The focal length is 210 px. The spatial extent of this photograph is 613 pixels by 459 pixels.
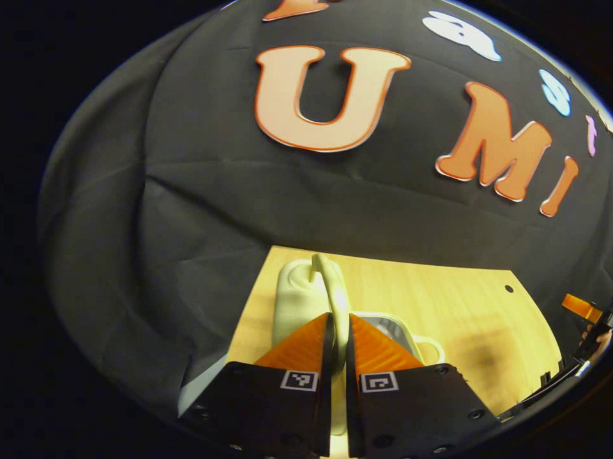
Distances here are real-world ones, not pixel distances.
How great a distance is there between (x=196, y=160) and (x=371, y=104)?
444mm

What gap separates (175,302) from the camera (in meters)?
0.670

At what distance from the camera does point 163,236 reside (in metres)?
0.570

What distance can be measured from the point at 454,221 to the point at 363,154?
353 millimetres

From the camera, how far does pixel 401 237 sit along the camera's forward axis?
0.558 meters

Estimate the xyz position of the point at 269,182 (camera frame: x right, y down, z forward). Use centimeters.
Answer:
(-9.7, -13.5, 49.9)

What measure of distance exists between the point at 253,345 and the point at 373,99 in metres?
0.658

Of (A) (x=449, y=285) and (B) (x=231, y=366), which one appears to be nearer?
(B) (x=231, y=366)

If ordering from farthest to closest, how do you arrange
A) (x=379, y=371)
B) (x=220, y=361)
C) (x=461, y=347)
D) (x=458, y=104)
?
(x=220, y=361), (x=461, y=347), (x=458, y=104), (x=379, y=371)

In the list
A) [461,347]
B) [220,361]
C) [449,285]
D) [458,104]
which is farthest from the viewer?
[220,361]

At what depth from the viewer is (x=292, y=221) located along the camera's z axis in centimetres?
58.7

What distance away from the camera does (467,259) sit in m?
0.570

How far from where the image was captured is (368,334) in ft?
0.350

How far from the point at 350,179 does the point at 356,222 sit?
0.147 m

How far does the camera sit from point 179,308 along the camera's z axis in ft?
2.254

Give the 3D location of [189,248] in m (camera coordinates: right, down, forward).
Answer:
(-0.416, 0.070, 0.634)

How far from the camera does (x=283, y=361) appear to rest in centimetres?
8.3

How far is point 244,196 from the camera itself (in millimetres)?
536

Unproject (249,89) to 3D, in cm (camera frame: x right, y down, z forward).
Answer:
(-14.0, -33.8, 32.9)

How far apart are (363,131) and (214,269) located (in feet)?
2.310

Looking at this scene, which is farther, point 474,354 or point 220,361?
point 220,361

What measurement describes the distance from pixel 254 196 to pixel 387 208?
35.3 cm

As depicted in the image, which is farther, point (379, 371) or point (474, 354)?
point (474, 354)
